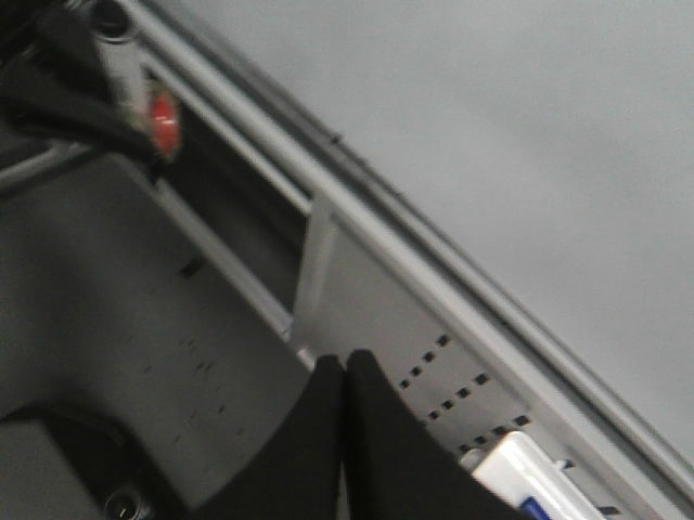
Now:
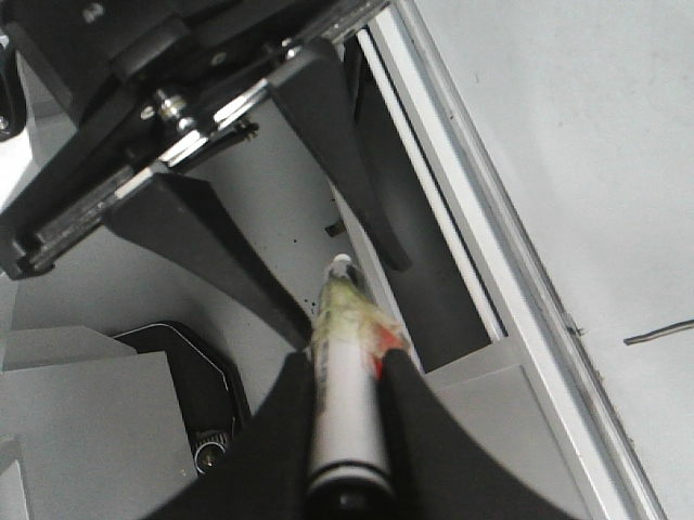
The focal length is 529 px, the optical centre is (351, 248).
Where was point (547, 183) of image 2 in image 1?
[273, 28]
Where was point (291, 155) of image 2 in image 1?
[132, 213]
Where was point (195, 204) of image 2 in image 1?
moved
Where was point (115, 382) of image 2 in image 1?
out of view
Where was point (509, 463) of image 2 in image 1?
[370, 333]
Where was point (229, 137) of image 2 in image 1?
moved
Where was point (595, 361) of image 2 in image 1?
[356, 150]
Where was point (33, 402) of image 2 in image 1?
out of view
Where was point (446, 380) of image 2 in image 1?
[308, 303]
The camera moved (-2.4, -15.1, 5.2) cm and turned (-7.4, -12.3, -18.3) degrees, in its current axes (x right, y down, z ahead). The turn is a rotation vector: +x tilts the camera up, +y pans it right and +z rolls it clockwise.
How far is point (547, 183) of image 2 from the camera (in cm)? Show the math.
Match in image 1: (273, 28)
Lens distortion: small
Corrected for the turn = (273, 28) rotated by (7.4, 12.3, 18.3) degrees = (474, -54)
Parallax in y = -54 - 183 = -237 px
Pixels from centre = -54 - 248 = -302 px
Depth = (focal length * move down - pixels from centre * move ahead) / parallax = (529 * (-15.1) - (-302) * 5.2) / (-237) = (-7987.9 - (-1570.4)) / (-237) = -6417.5 / (-237) = 27.1 cm
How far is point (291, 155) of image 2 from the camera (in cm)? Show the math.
Match in image 1: (132, 213)
Lens distortion: small
Corrected for the turn = (132, 213) rotated by (7.4, 12.3, 18.3) degrees = (282, 101)
Parallax in y = 101 - 155 = -54 px
Pixels from centre = 101 - 248 = -147 px
Depth = (focal length * move down - pixels from centre * move ahead) / parallax = (529 * (-15.1) - (-147) * 5.2) / (-54) = (-7987.9 - (-764.4)) / (-54) = -7223.5 / (-54) = 133.8 cm
